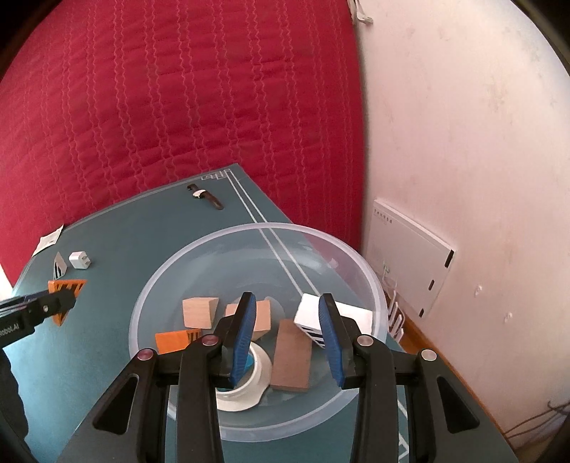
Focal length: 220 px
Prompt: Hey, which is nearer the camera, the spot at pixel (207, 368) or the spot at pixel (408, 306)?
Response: spot at pixel (207, 368)

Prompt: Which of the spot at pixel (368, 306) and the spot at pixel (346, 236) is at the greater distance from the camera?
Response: spot at pixel (346, 236)

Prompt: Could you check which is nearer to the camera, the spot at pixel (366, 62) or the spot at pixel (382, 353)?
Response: spot at pixel (382, 353)

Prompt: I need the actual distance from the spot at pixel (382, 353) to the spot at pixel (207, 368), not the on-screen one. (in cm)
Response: 6.1

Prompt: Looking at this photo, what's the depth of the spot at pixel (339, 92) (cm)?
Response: 60.3

